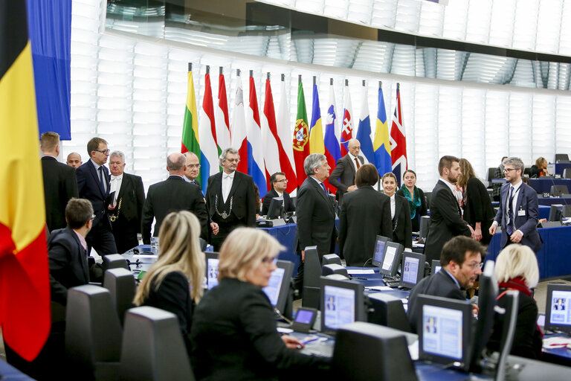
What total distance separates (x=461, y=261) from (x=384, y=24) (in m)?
11.9

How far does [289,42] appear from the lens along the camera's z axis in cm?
1305

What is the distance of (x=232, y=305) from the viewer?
273 centimetres

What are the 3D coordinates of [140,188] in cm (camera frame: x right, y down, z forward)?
(-165, -2, 748)

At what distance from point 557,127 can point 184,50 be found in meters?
13.3

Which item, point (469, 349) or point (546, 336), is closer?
point (469, 349)

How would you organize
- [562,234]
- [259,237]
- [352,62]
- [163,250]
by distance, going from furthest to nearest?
[352,62] > [562,234] > [163,250] > [259,237]

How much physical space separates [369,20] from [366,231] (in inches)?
358

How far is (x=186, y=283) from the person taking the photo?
3543 mm

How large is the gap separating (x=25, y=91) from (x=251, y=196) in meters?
4.55

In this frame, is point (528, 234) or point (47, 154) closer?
point (47, 154)

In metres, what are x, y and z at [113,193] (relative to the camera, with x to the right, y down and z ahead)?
(-1.90, 0.04, 7.28)

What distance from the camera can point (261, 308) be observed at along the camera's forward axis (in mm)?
2723

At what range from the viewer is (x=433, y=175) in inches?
664

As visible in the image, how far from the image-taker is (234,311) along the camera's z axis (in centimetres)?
272

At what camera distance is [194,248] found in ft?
12.0

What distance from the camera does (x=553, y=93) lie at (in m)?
19.4

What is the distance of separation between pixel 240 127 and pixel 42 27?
4.20 metres

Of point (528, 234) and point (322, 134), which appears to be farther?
point (322, 134)

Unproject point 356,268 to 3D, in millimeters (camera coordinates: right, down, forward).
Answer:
(702, 768, 6516)

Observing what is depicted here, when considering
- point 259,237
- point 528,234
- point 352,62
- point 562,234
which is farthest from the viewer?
point 352,62

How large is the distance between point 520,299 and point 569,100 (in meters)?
18.2

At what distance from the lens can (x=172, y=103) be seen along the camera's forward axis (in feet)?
35.8
